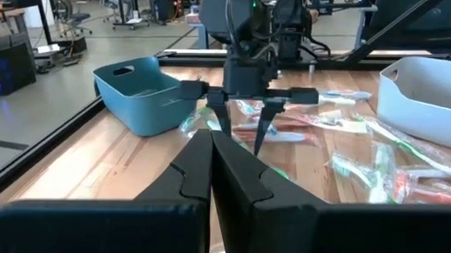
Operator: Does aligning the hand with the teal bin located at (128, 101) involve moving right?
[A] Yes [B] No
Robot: B
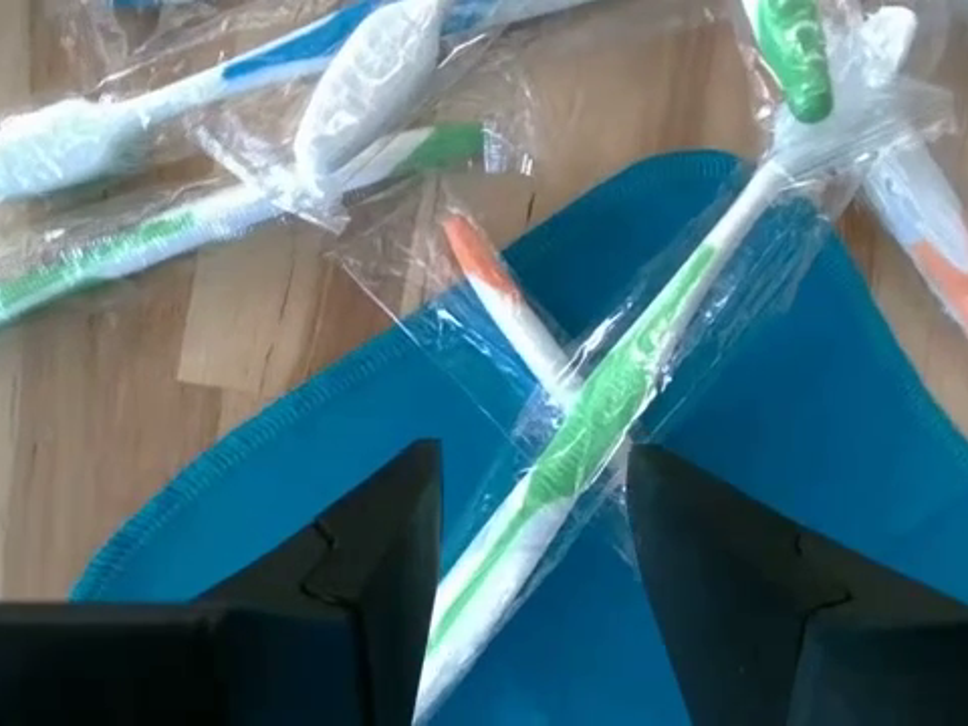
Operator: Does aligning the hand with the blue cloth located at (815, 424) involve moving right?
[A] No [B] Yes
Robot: B
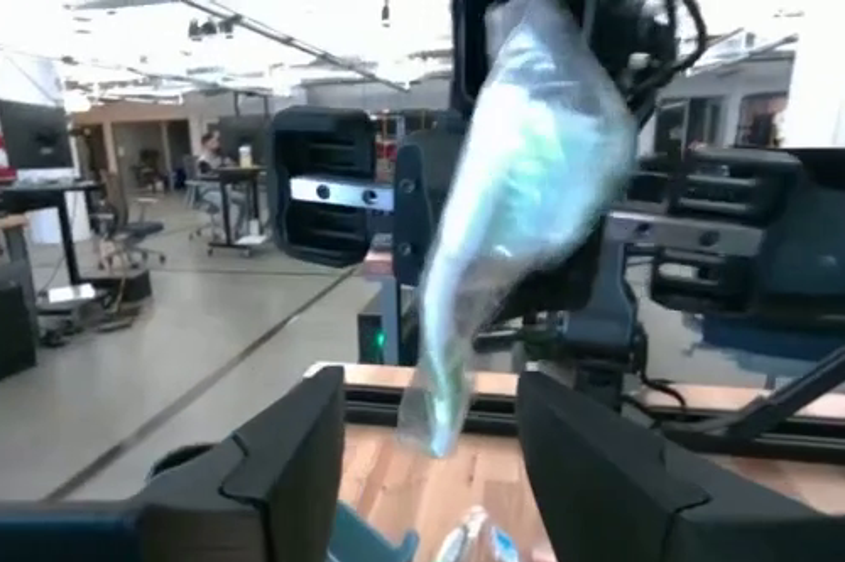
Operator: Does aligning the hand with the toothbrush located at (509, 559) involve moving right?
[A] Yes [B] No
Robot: A
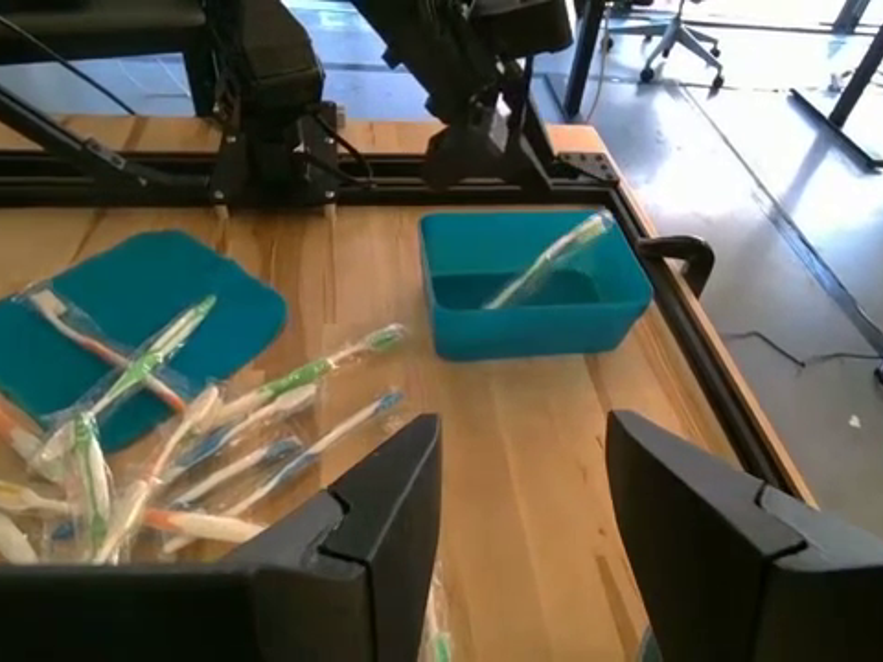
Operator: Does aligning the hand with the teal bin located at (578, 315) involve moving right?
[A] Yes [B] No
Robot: A
